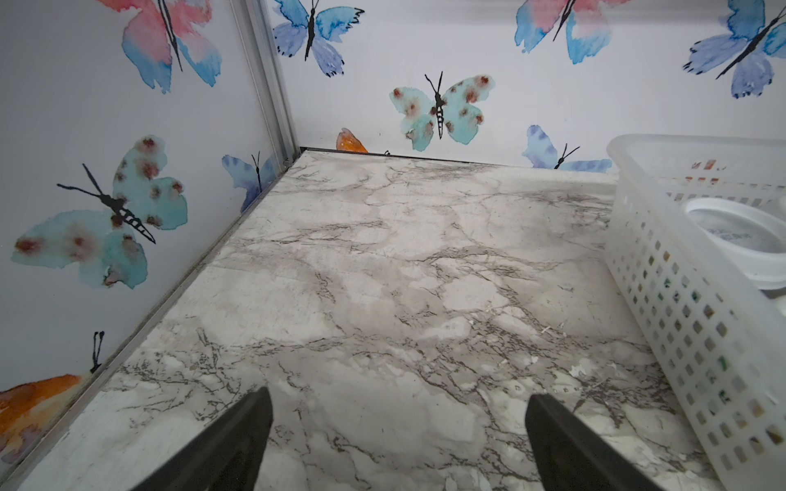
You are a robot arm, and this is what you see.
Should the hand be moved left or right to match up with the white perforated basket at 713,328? From what I can see, right.
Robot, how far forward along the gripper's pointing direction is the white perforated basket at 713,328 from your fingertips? Still 5.2 centimetres.
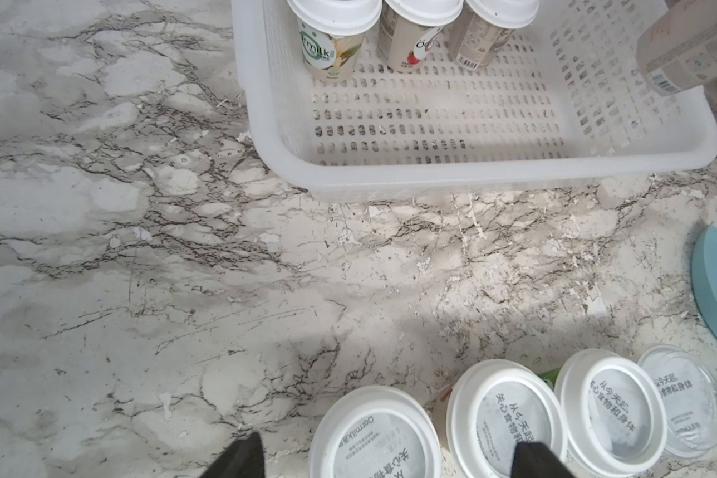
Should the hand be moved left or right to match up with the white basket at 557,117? From what I can see, right.
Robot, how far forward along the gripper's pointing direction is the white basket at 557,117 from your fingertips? Still 34.1 centimetres.
